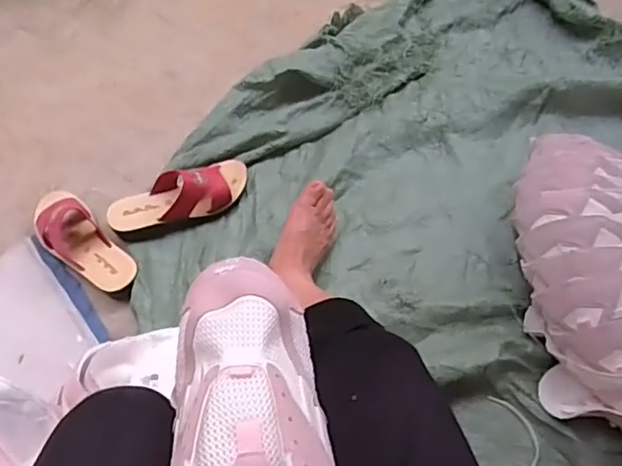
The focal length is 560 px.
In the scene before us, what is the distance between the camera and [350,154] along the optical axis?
3.091 feet

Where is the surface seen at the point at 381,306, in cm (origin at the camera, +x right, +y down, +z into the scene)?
(10.1, 10.6, 80.5)

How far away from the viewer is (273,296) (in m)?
0.444

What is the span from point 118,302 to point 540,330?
2.007 feet

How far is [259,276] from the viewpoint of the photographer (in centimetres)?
45.8

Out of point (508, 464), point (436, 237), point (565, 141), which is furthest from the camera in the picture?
point (436, 237)

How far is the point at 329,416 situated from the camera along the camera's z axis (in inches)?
16.63

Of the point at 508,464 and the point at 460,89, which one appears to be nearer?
the point at 508,464

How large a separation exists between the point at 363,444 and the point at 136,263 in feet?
1.781

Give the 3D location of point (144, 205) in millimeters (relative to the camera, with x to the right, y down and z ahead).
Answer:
(-263, -44, 890)

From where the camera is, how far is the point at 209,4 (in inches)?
46.88

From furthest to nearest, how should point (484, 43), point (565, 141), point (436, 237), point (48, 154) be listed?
point (484, 43), point (48, 154), point (436, 237), point (565, 141)

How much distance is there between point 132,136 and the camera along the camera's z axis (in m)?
0.991

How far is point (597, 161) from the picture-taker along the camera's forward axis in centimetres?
75.7

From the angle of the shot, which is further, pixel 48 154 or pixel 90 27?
pixel 90 27

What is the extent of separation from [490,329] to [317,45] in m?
0.587

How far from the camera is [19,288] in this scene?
847 mm

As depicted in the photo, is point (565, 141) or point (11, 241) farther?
point (11, 241)

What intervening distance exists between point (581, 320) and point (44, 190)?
831 mm

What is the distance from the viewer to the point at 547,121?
983 mm

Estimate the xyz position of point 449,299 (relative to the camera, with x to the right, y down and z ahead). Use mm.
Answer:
(200, 96, 810)

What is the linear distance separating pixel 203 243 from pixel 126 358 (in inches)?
9.59

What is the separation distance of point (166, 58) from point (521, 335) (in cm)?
82.2
